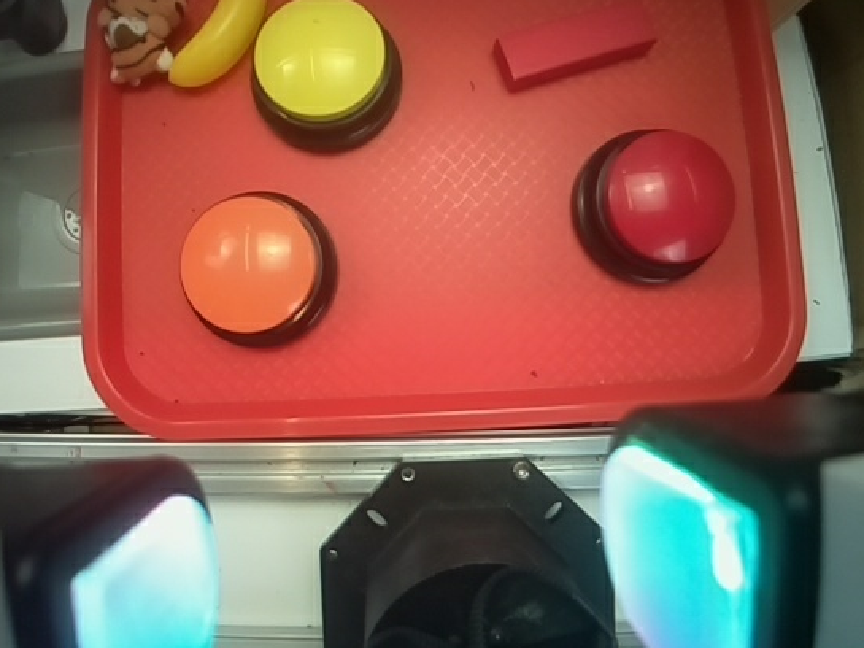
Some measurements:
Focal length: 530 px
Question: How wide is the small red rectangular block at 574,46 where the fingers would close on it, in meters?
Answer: 0.034 meters.

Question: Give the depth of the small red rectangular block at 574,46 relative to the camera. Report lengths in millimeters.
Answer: 302 millimeters.

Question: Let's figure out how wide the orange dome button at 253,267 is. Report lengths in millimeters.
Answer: 74 millimeters.

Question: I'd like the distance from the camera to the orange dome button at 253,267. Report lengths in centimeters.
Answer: 27.7 centimeters.

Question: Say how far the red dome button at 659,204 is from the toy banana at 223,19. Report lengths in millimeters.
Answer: 269 millimeters.

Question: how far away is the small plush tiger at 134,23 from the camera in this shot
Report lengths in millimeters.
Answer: 298 millimeters.

